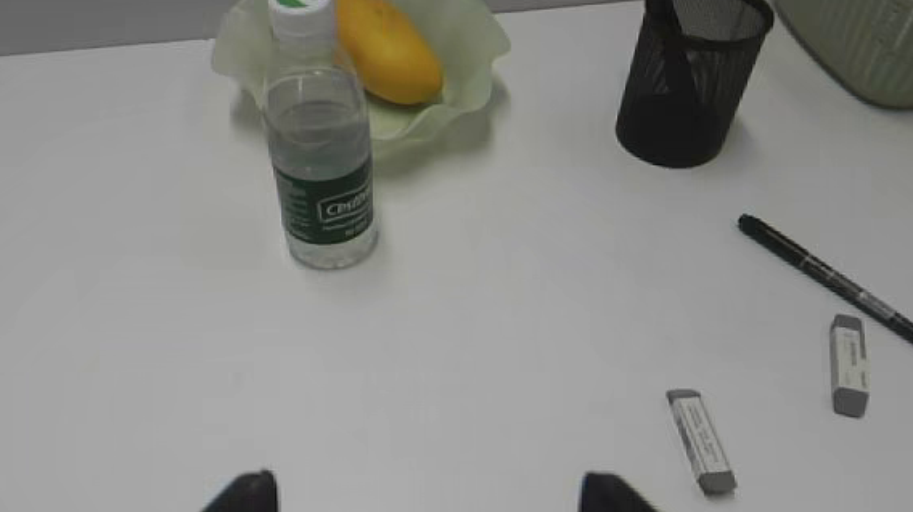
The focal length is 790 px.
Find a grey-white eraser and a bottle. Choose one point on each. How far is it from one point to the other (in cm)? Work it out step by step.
Grey-white eraser: pixel (849, 366), depth ≈ 44.3 cm
Bottle: pixel (317, 117), depth ≈ 42.0 cm
Difference in the image plane ≈ 32.2 cm
Depth difference = 44.3 - 42.0 = 2.3 cm
Straight-line distance = √(difference in the image plane² + depth difference²) = √(32.2² + 2.3²) = 32.3 cm
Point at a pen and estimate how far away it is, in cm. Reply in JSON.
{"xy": [749, 225], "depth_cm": 51.8}
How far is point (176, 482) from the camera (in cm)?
40.6
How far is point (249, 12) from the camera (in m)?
0.598
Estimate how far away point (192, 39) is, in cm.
66.4
